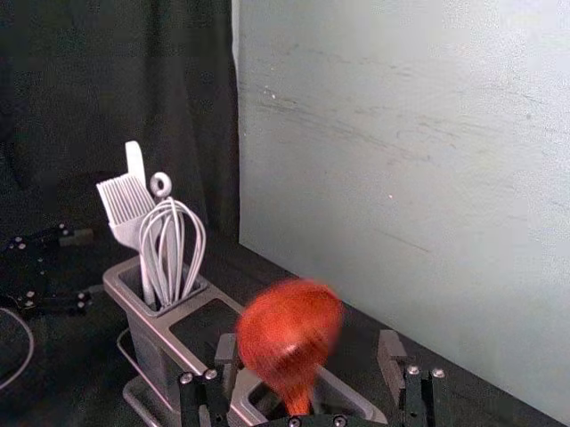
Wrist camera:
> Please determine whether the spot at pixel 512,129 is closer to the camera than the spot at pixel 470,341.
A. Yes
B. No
A.
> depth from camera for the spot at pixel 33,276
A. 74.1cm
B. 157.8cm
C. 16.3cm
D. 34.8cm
D.
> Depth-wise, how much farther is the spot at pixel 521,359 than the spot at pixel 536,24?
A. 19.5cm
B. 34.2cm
A.
